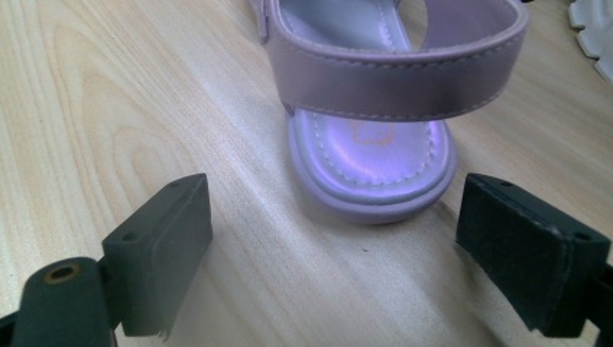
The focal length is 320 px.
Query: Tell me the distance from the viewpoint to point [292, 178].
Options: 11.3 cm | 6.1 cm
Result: 11.3 cm
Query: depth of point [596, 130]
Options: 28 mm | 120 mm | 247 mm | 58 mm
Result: 120 mm
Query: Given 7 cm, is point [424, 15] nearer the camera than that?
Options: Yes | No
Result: No
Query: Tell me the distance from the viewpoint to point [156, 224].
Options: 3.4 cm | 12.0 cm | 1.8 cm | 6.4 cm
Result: 6.4 cm
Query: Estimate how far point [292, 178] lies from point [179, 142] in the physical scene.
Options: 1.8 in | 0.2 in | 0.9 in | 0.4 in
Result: 1.8 in
